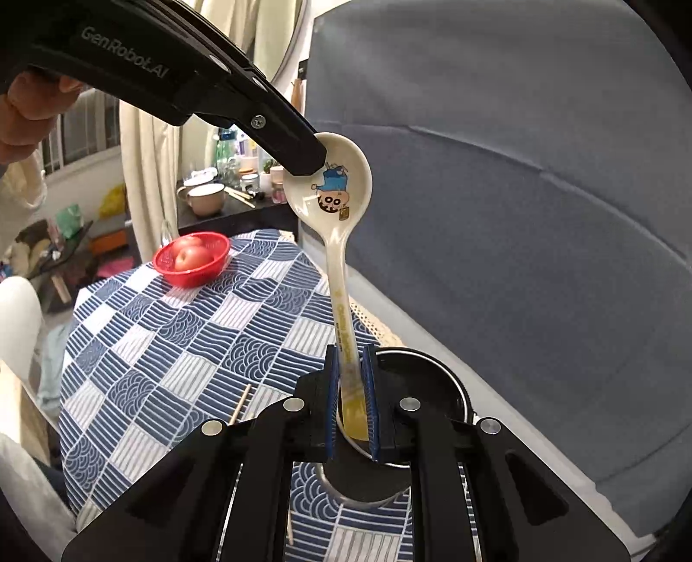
The white ceramic spoon at 342,208 — depth? Tell me briefly.
Answer: About 114 mm.
Measure the straight-line distance from the white ceramic spoon at 342,208 to the chopstick at 240,404. Tell me briefly.
Answer: About 297 mm apart.
Estimate depth: the dark metal cup at 437,381. Tell me briefly.
Answer: Close to 199 mm.
If I'm looking through this camera, how far away is the chopstick at 240,404? Answer in a sentence.
Answer: It's roughly 303 mm from the lens.
How far apart are the point at 478,240 and the dark metal cup at 437,381 in real space, point to point? Tell me briefly.
Answer: Roughly 201 mm.
Out of the point at 478,240 and the point at 445,290, which one is the farther away? Answer in a sentence.
Answer: The point at 445,290 is the farther one.
Find the real distance, not the image one, between the point at 292,298 and the point at 403,323. Tell me briefly.
Answer: About 209 mm, straight-line.
is the point at 264,208 nearer to camera compared to the point at 455,91
Answer: no
